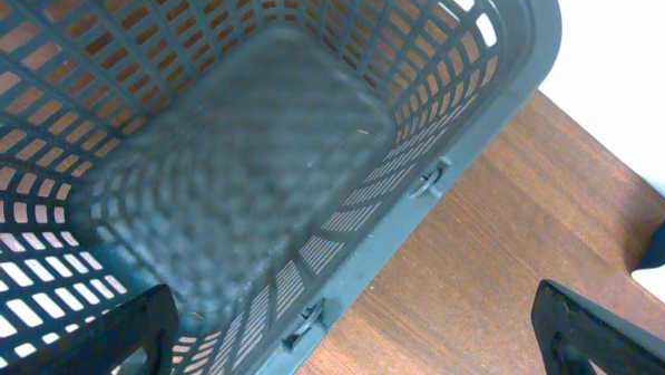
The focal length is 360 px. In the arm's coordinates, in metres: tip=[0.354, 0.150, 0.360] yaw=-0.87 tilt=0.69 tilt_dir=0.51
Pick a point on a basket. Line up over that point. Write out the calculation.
Basket: at (490, 118)
Going straight down, the gripper lands at: (327, 280)
Offset right in the image ≈ 0.089 m
Offset up in the image ≈ 0.090 m
Image right, in the arm's axes = (cos(yaw), sin(yaw)) = (cos(-0.87), sin(-0.87)) = (0.645, -0.764)
Image up, in the arm's axes = (-sin(yaw), cos(yaw)) = (0.764, 0.645)
Move = offset right × image right + offset up × image up = 0.089 × (0.645, -0.764) + 0.090 × (0.764, 0.645) = (0.126, -0.010) m
Target = tip + move = (0.354, 0.150) + (0.126, -0.010) = (0.480, 0.140) m
Length of the move = √(0.126² + (-0.010)²) = 0.126 m
Lined up already (within 0.02 m)? 0.126 ≥ 0.02, so no
